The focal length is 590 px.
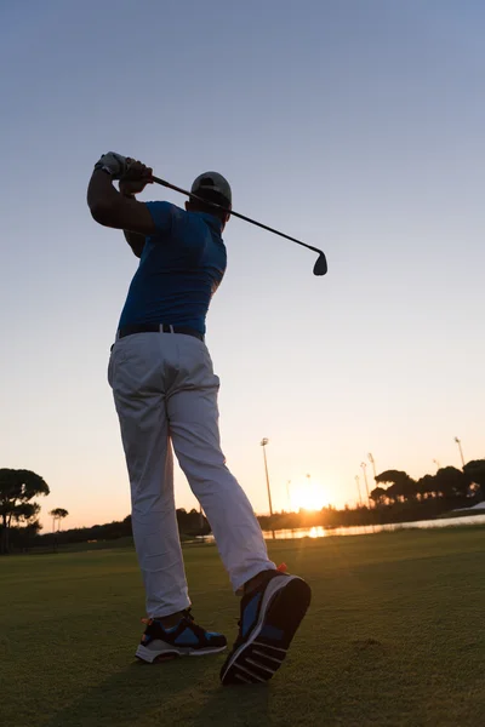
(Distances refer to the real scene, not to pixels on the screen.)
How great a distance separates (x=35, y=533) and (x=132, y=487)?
82858mm

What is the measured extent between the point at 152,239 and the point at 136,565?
9671 mm

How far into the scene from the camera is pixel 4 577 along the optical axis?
32.5ft

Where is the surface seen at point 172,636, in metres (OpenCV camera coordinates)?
(-0.30, 1.17, 2.52)

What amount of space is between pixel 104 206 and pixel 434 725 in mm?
2208

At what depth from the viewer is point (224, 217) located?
3172mm

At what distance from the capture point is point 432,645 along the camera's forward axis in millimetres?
2172

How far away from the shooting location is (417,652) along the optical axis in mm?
2084

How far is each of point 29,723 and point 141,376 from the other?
4.56 feet

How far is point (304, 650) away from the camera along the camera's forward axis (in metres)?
2.32

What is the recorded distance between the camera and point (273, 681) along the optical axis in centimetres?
194

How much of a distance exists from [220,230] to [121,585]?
170 inches

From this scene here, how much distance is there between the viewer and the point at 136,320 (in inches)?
109

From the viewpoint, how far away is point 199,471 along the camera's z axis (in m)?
2.54

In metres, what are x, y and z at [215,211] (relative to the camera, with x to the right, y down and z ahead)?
(-0.14, -0.80, 3.11)

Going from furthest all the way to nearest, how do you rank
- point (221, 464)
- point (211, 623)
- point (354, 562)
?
1. point (354, 562)
2. point (211, 623)
3. point (221, 464)

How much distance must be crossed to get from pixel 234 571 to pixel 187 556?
12420 millimetres

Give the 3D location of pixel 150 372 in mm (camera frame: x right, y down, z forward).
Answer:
(-410, 41, 2637)

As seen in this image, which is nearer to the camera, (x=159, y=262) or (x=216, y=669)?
(x=216, y=669)

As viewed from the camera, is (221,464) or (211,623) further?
(211,623)

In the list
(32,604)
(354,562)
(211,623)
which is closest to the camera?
(211,623)

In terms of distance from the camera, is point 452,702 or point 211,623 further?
point 211,623

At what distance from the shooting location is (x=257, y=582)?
2230 mm
